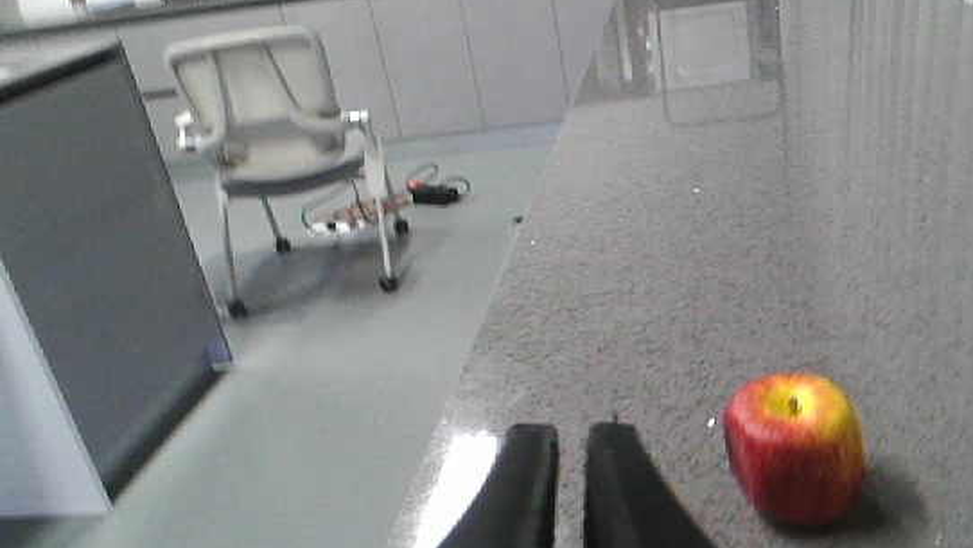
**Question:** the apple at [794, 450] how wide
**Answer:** 6.6cm

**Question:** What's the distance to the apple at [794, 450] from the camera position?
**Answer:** 43.0cm

